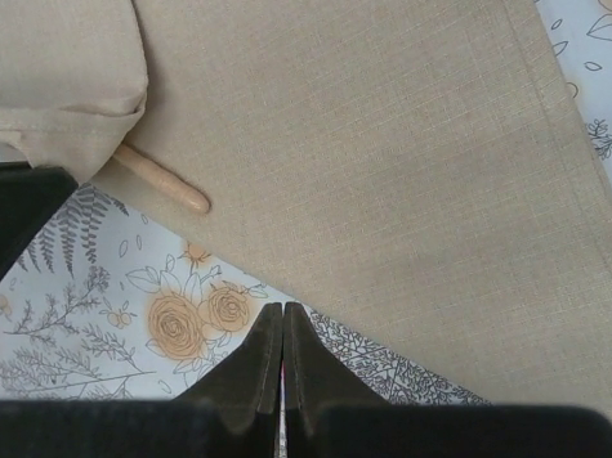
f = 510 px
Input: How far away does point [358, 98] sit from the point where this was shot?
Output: 233mm
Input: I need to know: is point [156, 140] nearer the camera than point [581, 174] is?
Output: nope
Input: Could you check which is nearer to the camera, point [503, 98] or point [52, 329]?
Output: point [503, 98]
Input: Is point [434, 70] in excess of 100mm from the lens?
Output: yep
